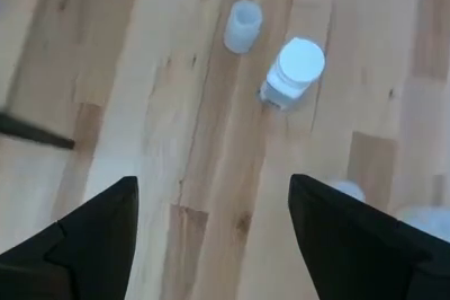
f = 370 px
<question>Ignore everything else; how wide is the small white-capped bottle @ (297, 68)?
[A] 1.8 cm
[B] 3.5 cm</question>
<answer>[B]</answer>
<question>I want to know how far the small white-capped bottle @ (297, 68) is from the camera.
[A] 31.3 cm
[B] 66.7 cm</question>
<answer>[A]</answer>
